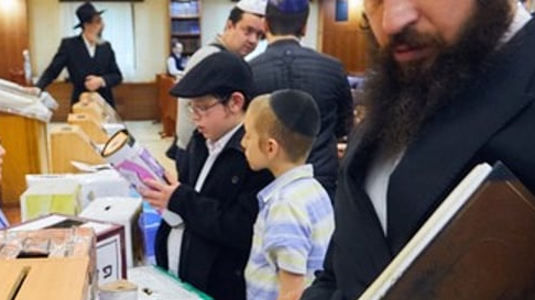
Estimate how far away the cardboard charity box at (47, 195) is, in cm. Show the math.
Edges: (19, 199), (80, 199)
Physical span ~ 23.7 cm
Span in pixels = 80 - 19 = 61 px
Focal length ~ 620 px
Depth = focal length * physical span / span in pixels = 620 * 23.7 / 61 = 240.9 cm
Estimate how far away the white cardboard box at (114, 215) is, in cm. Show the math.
Edges: (130, 196), (130, 266)
Physical span ~ 25.7 cm
Span in pixels = 266 - 196 = 70 px
Depth = focal length * physical span / span in pixels = 620 * 25.7 / 70 = 227.6 cm
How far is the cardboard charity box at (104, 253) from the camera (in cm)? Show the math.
Edges: (32, 219), (125, 277)
Physical span ~ 33.5 cm
Span in pixels = sqrt((125 - 32)**2 + (277 - 219)**2) = 110 px
Depth = focal length * physical span / span in pixels = 620 * 33.5 / 110 = 188.8 cm
